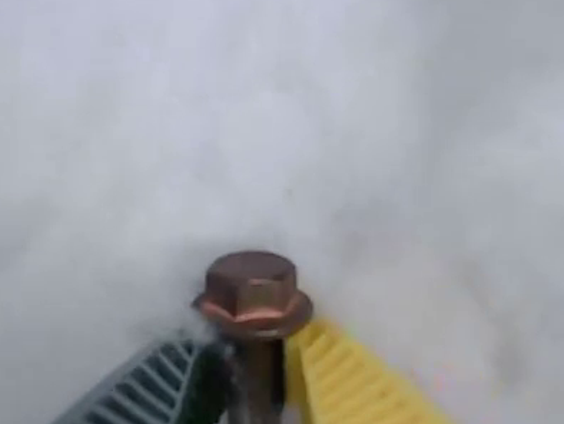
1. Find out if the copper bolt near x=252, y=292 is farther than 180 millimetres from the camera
no
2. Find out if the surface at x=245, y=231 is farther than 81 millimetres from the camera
yes
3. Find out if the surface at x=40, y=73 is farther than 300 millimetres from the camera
no
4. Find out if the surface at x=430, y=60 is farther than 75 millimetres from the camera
yes
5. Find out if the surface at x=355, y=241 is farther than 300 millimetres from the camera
no
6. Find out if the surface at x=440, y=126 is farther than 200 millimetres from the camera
no
